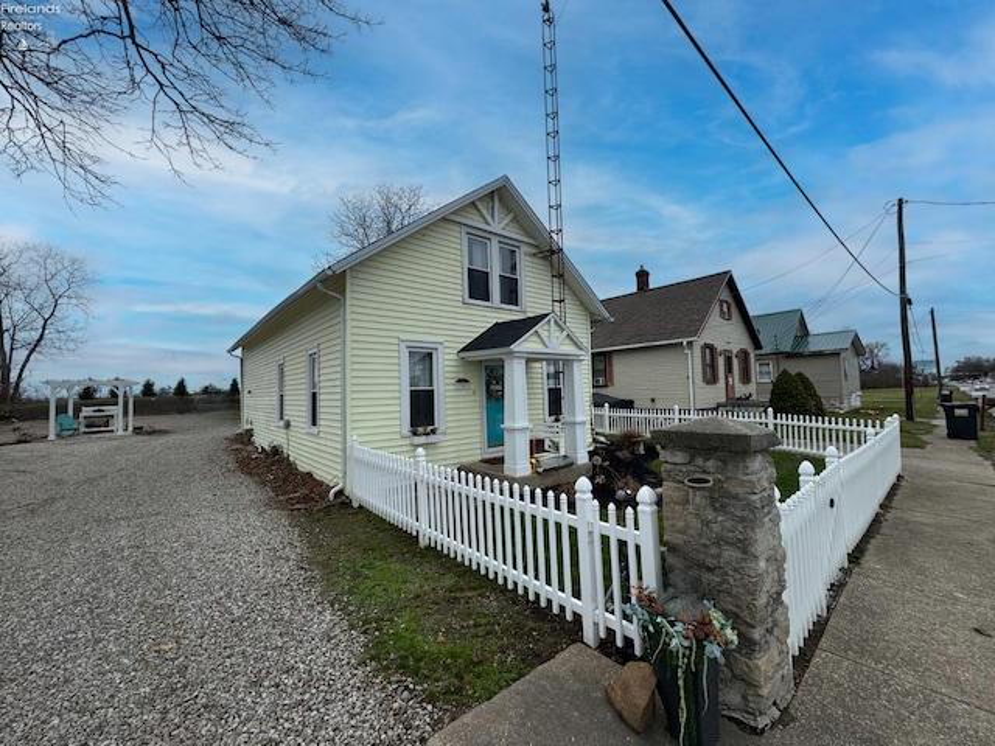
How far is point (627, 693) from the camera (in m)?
2.238
